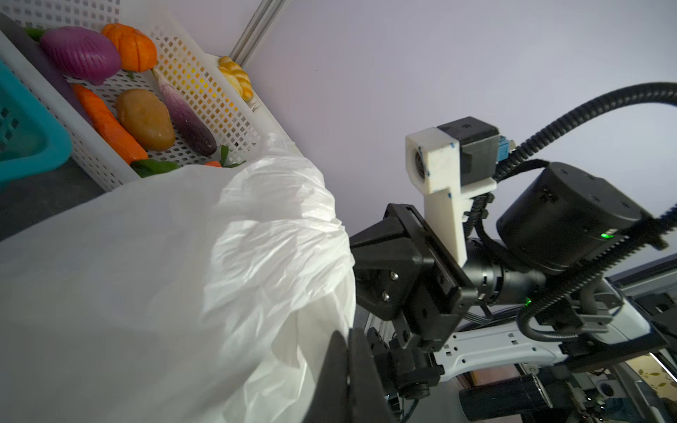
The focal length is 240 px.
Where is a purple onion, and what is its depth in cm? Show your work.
Position in the image: (83, 53)
Opposite edges: (72, 76), (88, 29)
Apparent size = sqrt((88 - 72)^2 + (76 - 29)^2) = 50 px
Real size: about 6.2 cm
Depth = focal length * real size / apparent size = 240 * 6.2 / 50 = 29.8 cm
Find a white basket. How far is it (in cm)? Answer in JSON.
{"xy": [189, 68], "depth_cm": 42.9}
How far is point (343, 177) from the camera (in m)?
0.704
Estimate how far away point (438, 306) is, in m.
0.156
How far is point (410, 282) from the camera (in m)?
0.168
